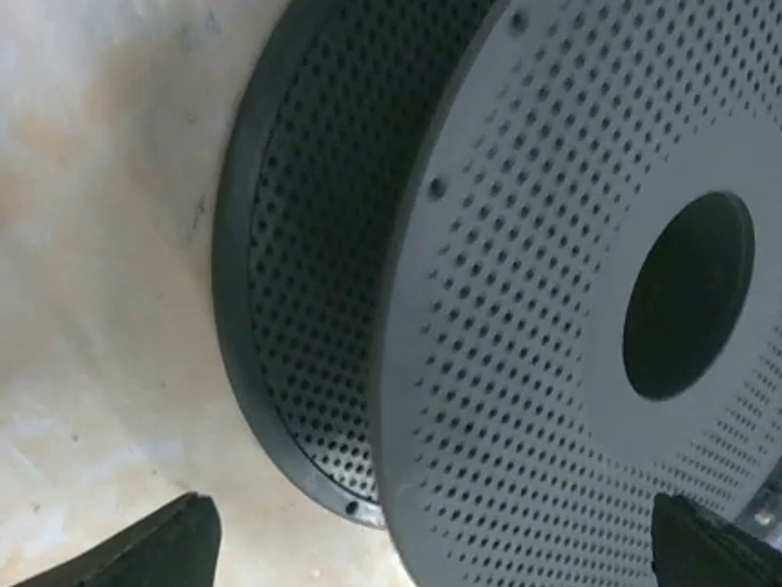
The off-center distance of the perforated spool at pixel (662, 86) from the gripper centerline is 4.6 cm right.
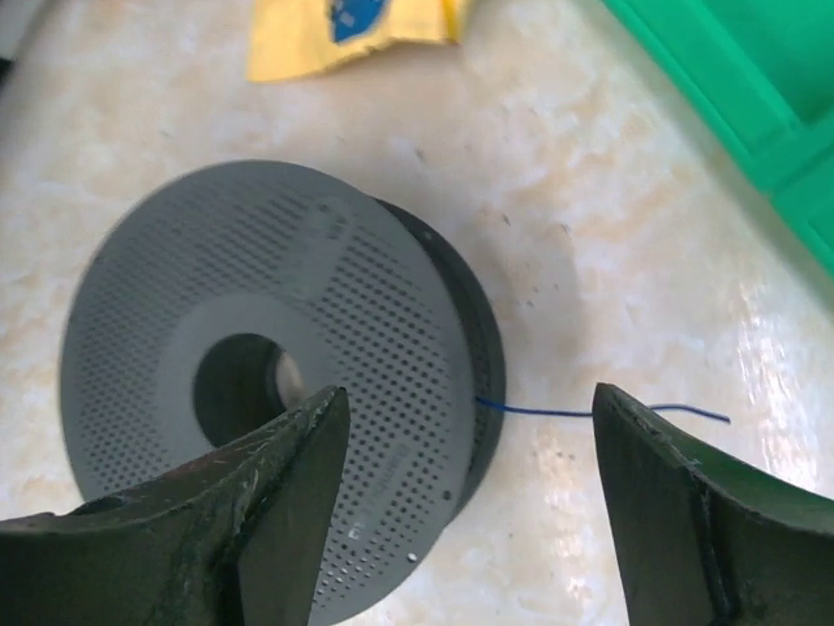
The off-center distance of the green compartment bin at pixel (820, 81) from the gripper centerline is 14.9 cm right.
